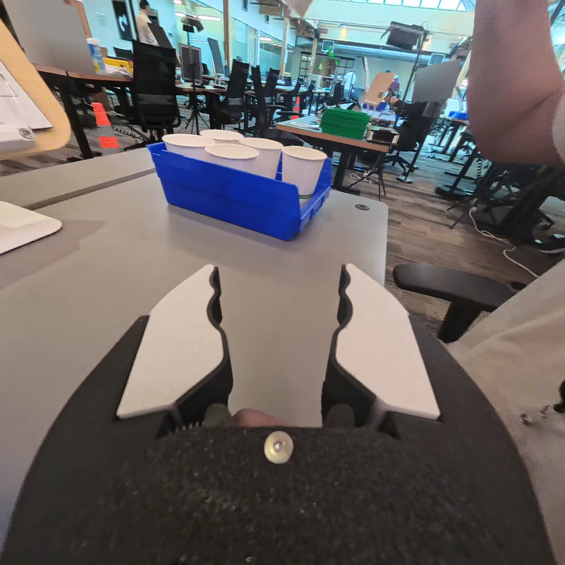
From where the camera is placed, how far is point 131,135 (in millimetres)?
3264

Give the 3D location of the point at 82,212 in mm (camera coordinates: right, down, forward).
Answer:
(-347, -122, 412)

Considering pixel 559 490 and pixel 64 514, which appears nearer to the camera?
pixel 64 514

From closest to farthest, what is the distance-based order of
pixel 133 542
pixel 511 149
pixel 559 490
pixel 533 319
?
pixel 133 542 < pixel 559 490 < pixel 533 319 < pixel 511 149

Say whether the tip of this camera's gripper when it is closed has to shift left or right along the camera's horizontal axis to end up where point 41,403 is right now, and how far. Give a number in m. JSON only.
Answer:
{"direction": "left", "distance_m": 0.189}

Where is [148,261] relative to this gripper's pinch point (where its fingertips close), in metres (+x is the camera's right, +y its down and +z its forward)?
(-0.187, -0.020, 0.189)

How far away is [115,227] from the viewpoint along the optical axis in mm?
388

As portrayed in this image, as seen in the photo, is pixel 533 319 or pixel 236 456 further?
pixel 533 319

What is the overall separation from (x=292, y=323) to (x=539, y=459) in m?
0.244

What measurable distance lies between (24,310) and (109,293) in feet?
0.245

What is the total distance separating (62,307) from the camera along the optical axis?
10.12 inches

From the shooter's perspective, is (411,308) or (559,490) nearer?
(559,490)

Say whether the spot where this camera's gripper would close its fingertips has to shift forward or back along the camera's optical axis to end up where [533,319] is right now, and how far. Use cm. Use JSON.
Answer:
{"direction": "forward", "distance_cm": 13.1}

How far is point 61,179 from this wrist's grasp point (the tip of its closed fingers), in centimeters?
62.9

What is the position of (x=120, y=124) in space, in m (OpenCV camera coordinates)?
(-2.563, -2.498, 3.744)

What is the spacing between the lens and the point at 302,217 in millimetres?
387

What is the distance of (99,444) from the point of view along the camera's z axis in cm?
5.3

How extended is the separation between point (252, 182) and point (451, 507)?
0.385m

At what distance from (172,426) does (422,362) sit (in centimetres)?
7.2

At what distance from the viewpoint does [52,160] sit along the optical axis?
97.41 inches

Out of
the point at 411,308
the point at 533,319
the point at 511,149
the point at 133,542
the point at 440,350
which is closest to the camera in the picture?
the point at 133,542

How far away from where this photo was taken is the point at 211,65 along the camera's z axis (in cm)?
447.9

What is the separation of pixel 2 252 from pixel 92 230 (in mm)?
101

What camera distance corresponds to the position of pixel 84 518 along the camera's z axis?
4.0 centimetres

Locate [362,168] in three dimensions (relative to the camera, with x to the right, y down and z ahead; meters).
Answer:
(1.221, -1.749, 3.636)

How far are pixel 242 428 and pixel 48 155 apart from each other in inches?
150.71

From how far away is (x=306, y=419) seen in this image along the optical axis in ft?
0.658
